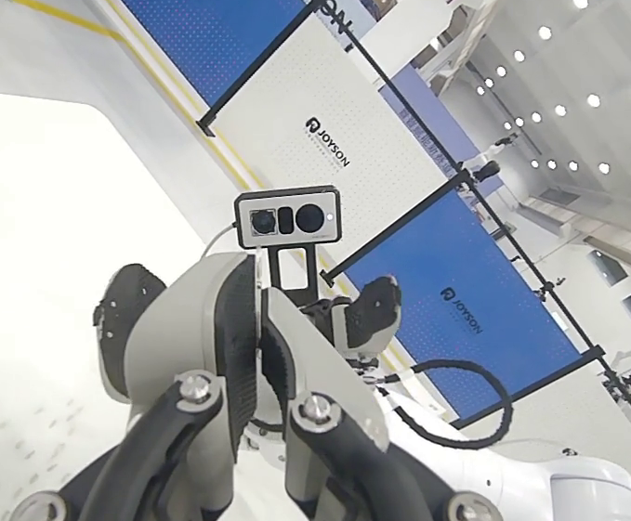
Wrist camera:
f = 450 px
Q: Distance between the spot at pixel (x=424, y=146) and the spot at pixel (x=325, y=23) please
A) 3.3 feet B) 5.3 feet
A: A)
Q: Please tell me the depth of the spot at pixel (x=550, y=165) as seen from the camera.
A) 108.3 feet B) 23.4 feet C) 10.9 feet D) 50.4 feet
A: B)
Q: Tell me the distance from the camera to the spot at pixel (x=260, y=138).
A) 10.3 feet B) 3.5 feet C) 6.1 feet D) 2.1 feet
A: A)
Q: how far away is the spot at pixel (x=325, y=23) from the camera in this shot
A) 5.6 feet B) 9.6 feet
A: B)
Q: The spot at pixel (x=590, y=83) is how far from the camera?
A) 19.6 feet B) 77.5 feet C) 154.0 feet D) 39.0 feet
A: A)
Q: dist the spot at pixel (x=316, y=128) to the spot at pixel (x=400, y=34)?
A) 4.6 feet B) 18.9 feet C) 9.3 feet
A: C)
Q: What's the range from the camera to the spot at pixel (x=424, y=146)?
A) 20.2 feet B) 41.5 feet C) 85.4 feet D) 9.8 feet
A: D)
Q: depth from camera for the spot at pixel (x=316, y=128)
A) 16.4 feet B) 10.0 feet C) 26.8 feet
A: B)
